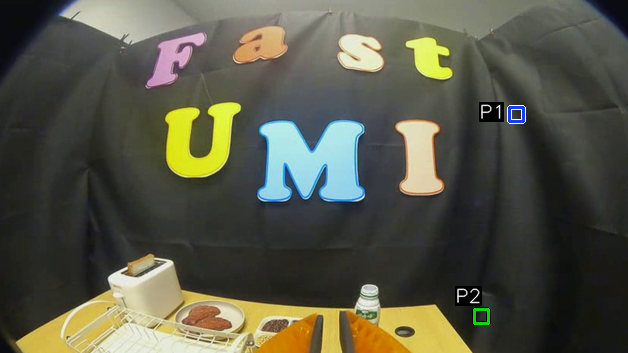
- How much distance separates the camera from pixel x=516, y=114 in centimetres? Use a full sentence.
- Pixel x=516, y=114 lies at roughly 66.0 cm from the camera.
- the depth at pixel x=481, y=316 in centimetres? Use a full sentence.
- The camera is separated from pixel x=481, y=316 by 62.2 cm.
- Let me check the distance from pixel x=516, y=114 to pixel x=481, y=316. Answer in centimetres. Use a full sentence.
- In the real scene, pixel x=516, y=114 and pixel x=481, y=316 are separated by 86.9 cm, point to point.
